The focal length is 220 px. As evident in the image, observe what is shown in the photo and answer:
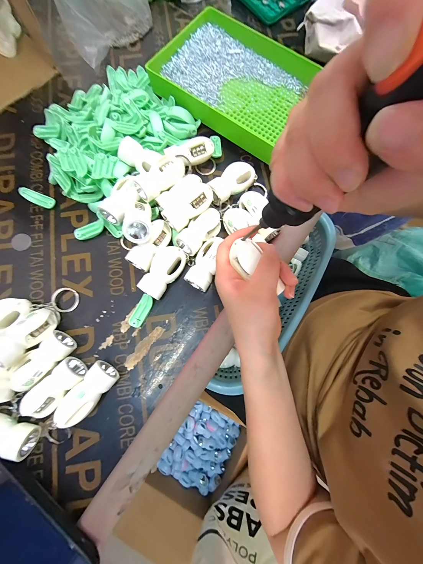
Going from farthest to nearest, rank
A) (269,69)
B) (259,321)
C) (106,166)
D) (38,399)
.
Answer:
(269,69) > (106,166) > (38,399) > (259,321)

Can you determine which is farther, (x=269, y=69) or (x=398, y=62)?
(x=269, y=69)

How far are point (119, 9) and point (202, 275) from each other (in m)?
0.446

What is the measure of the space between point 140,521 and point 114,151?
965 millimetres

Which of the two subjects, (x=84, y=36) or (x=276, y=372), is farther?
(x=84, y=36)

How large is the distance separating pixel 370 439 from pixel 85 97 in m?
0.544

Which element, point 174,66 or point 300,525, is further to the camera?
point 174,66

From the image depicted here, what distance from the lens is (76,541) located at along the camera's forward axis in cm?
19.8

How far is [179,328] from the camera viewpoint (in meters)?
0.262

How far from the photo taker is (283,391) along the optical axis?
231mm

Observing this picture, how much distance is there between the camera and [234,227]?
26.0cm

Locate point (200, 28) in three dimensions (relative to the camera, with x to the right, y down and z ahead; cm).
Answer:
(-1.7, -37.4, 32.1)

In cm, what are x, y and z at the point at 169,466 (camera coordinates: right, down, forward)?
(-14.3, 62.9, 74.1)

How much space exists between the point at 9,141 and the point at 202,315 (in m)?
0.373

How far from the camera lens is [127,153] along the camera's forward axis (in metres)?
0.278

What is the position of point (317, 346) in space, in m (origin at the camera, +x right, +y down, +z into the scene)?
(0.151, 0.092, 0.309)

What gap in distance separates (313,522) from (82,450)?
0.239 m

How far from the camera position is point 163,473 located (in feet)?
2.394

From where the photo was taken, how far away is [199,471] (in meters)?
0.746

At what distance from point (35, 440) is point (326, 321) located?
37.7 centimetres

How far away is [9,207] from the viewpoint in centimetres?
29.3

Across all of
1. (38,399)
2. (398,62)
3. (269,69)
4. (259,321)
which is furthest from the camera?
(269,69)

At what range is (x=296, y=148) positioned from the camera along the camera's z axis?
108 millimetres
